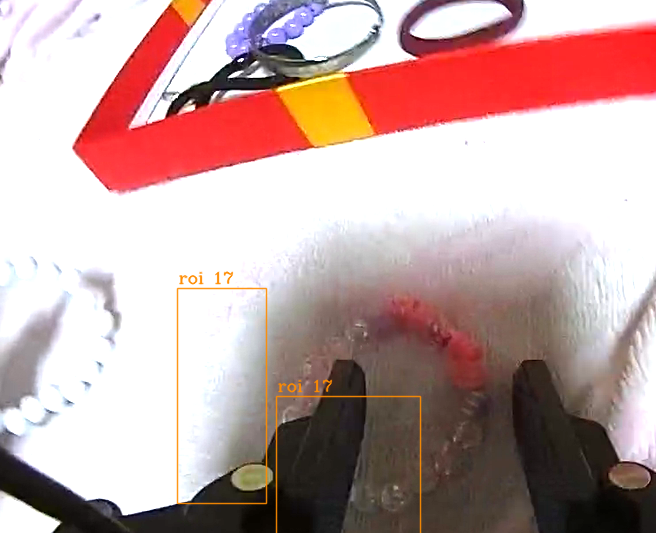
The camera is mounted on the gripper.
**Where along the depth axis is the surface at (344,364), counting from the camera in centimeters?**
12.0cm

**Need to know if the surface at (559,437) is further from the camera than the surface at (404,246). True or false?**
false

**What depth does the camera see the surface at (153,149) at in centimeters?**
21.5cm

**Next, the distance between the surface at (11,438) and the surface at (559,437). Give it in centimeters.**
21.3cm

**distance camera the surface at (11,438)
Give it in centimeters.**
19.5cm

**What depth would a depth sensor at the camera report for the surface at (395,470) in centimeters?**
12.2cm

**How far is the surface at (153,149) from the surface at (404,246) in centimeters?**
12.0cm

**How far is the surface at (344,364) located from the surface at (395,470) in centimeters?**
2.9cm

